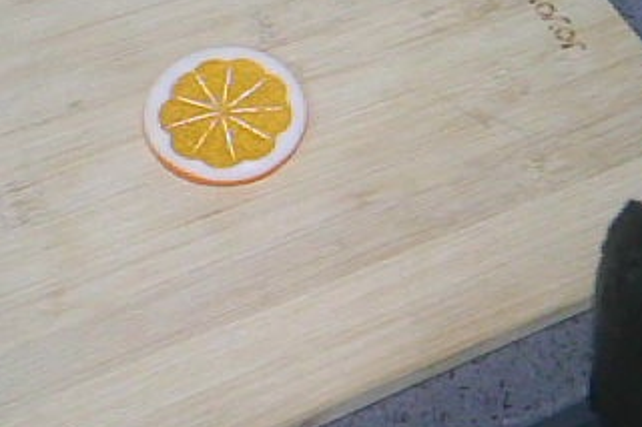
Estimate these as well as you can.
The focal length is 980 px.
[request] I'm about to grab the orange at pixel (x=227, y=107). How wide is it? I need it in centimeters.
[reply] 6
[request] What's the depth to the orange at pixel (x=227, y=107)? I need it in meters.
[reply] 0.34
